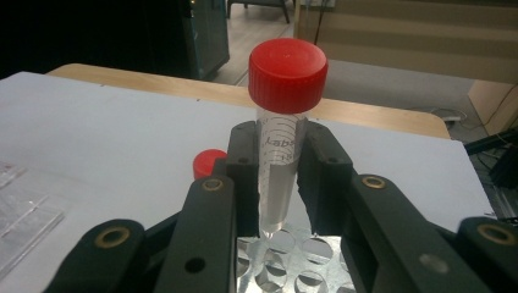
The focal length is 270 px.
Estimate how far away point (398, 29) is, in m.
1.30
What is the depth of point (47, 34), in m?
1.07
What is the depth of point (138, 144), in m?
0.36
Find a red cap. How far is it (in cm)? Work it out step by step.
Location: (288, 61)
Endpoints: (250, 74), (326, 77)
Size in the image = sqrt((326 - 250)**2 + (77 - 74)**2) = 76 px
Actual size ~ 1.8 cm
Depth = focal length * actual size / size in the image = 270 * 1.8 / 76 = 6.4 cm
